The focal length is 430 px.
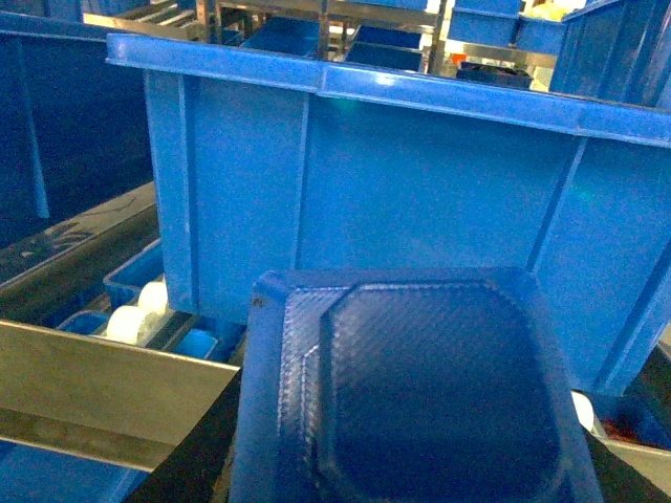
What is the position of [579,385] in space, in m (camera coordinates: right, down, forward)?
(0.155, 0.082, 0.280)

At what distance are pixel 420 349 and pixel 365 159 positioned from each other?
17.2 centimetres

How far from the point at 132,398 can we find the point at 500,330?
24.3 centimetres

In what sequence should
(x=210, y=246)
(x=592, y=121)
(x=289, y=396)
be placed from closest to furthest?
(x=289, y=396) → (x=592, y=121) → (x=210, y=246)

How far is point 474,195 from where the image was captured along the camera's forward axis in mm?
224

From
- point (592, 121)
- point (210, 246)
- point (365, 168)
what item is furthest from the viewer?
point (210, 246)

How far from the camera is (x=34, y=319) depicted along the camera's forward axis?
284mm

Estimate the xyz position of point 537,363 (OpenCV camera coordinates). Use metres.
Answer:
(0.030, 0.016, 0.066)

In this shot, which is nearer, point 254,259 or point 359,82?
point 359,82

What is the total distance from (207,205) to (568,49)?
96.2cm

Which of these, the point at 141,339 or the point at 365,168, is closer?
the point at 365,168

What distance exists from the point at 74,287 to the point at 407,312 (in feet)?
1.08

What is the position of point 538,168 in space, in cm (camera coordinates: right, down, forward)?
(9.7, -4.8, 21.4)

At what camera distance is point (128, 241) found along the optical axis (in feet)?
1.18

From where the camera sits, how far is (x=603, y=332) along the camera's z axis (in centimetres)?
25.6

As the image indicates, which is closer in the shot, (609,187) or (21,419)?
(609,187)

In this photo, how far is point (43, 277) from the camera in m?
0.29

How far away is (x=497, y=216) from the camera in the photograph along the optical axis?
229 mm

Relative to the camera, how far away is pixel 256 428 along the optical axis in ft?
0.20

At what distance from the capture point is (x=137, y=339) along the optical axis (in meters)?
0.29

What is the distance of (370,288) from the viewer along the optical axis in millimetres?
70

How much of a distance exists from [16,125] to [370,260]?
0.31 meters

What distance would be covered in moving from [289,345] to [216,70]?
18.1 cm
